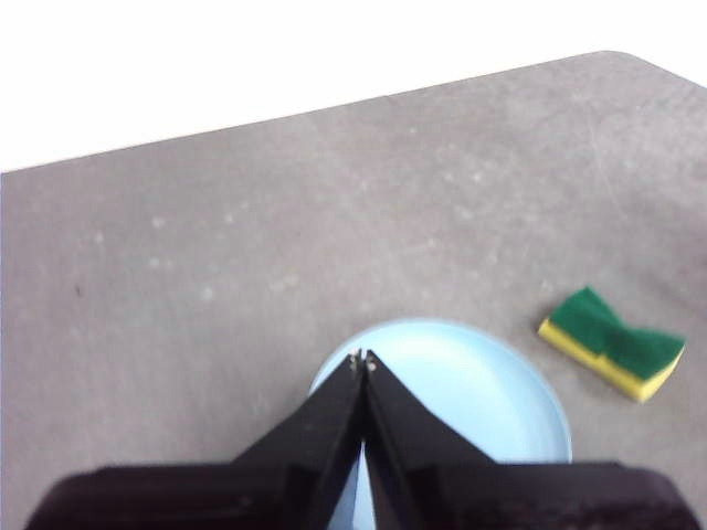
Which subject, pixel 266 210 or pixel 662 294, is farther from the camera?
pixel 266 210

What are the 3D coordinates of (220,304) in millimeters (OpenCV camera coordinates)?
(-144, 39, 511)

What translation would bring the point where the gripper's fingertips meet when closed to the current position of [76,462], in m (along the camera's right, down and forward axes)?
(-0.219, 0.121, 0.262)

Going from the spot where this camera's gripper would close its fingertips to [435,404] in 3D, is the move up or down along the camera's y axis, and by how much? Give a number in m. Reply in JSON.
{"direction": "down", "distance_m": 0.089}

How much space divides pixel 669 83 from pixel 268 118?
0.752m

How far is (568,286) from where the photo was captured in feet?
1.782

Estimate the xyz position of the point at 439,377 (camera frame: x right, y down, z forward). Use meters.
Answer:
(0.069, 0.099, 0.448)

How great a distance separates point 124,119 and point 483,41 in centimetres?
61.7

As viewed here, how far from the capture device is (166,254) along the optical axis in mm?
566

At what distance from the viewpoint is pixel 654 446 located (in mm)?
407

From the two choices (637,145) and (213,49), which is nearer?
(213,49)

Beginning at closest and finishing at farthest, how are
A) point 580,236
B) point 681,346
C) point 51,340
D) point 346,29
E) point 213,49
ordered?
point 681,346 → point 51,340 → point 580,236 → point 213,49 → point 346,29

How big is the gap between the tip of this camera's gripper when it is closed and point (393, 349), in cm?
34.5

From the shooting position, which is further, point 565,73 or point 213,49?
point 565,73

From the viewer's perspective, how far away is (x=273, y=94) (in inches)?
30.79

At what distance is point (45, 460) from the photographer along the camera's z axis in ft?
1.265

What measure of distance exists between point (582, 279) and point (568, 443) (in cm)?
22.0

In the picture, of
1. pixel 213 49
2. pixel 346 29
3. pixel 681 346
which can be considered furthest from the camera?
pixel 346 29

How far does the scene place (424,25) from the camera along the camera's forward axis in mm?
827

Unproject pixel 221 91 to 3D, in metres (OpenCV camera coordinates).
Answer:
(-0.207, -0.258, 0.742)

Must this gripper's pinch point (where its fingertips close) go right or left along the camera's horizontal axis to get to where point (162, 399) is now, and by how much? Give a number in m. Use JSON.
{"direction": "left", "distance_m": 0.170}

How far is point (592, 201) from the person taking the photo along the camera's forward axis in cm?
66.2

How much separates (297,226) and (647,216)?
1.449 ft

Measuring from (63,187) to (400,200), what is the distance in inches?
17.31

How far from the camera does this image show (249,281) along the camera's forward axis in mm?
537

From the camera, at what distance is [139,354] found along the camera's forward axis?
46.2 centimetres

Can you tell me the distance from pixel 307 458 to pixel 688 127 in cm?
95.2
